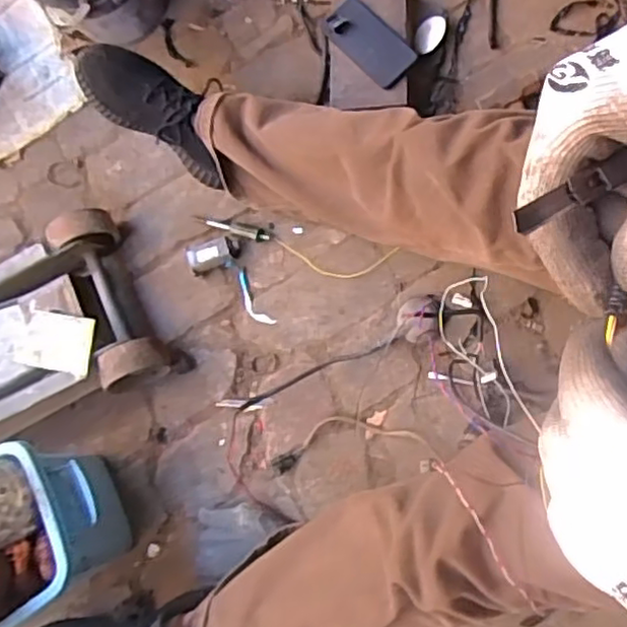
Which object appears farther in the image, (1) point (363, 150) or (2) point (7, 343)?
(2) point (7, 343)

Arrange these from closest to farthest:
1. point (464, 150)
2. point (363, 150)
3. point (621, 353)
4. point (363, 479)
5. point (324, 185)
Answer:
1. point (621, 353)
2. point (464, 150)
3. point (363, 150)
4. point (324, 185)
5. point (363, 479)

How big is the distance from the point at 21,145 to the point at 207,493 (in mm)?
613

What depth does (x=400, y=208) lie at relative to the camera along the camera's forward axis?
0.706m

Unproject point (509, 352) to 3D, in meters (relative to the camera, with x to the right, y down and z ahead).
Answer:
(0.277, 0.054, 0.870)

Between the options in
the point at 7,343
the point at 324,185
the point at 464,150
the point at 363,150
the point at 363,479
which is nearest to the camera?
the point at 464,150

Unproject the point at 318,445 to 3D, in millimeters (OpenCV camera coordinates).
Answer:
(20, 177, 942)

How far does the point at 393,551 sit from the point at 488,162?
0.382 metres

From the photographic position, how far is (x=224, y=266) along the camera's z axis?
3.296 feet

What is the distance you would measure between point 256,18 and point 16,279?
20.19 inches

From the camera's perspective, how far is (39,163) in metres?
1.128

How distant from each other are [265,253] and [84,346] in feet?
0.851

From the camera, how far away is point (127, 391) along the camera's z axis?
1024 mm

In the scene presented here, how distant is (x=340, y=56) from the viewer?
37.16 inches

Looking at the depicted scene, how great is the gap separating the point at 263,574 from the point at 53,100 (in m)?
0.788

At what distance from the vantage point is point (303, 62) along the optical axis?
1.012 metres

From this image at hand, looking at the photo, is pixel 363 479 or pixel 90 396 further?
pixel 90 396

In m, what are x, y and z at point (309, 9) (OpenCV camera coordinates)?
(0.000, -0.486, 1.011)

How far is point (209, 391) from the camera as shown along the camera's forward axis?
1003 mm

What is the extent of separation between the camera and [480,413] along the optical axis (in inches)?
34.12

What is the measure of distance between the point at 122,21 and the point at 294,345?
1.833 feet

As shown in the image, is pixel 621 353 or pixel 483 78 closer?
pixel 621 353

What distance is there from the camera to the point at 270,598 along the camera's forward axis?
780 mm
